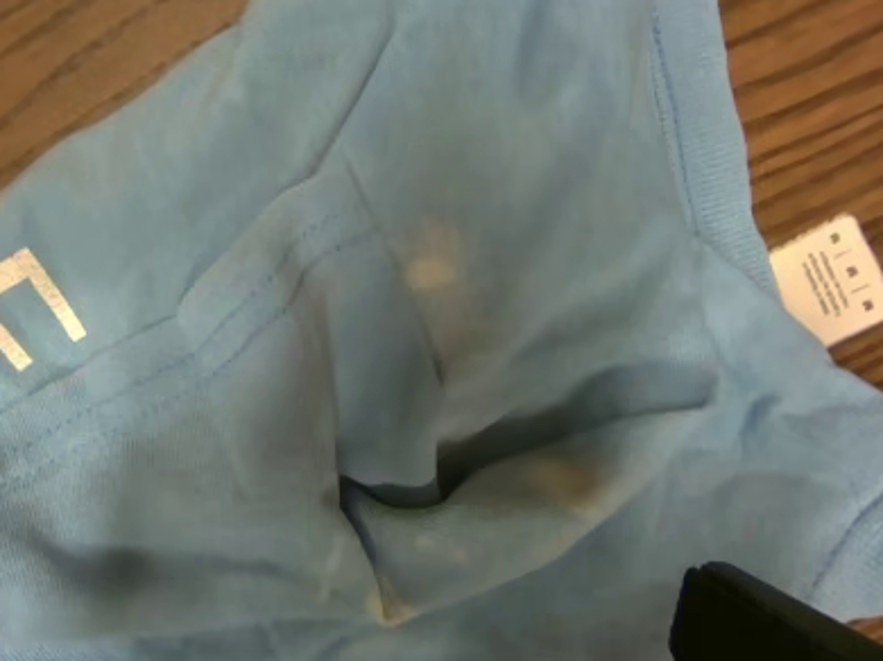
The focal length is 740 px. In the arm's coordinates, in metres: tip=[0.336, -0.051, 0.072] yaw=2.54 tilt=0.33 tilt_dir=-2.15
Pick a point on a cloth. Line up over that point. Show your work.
Cloth: at (336, 388)
Going straight down, the gripper lands at: (335, 465)
Error right in the picture ≈ 0.000 m
Error up in the picture ≈ 0.016 m
Picture right, in the arm's axes = (cos(yaw), sin(yaw)) = (cos(2.54), sin(2.54)) = (-0.824, 0.566)
Picture up, in the arm's axes = (-sin(yaw), cos(yaw)) = (-0.566, -0.824)
Move = error right × picture right + error up × picture up = 0.000 × (-0.824, 0.566) + 0.016 × (-0.566, -0.824) = (-0.009, -0.013) m
Target = tip + move = (0.336, -0.051) + (-0.009, -0.013) = (0.327, -0.064) m
Distance to move = √((-0.009)² + (-0.013)²) = 0.016 m
Lined up already (within 0.02 m)? 0.016 < 0.02, so yes
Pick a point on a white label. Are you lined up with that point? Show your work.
White label: at (825, 263)
Going straight down, the gripper lands at: (335, 465)
Error right in the picture ≈ 0.113 m
Error up in the picture ≈ 0.044 m
Picture right, in the arm's axes = (cos(yaw), sin(yaw)) = (cos(2.54), sin(2.54)) = (-0.824, 0.566)
Picture up, in the arm's axes = (-sin(yaw), cos(yaw)) = (-0.566, -0.824)
Move = error right × picture right + error up × picture up = 0.113 × (-0.824, 0.566) + 0.044 × (-0.566, -0.824) = (-0.118, 0.028) m
Target = tip + move = (0.336, -0.051) + (-0.118, 0.028) = (0.218, -0.023) m
Distance to move = √((-0.118)² + 0.028²) = 0.121 m
Lined up (within 0.02 m)? 0.121 ≥ 0.02, so no
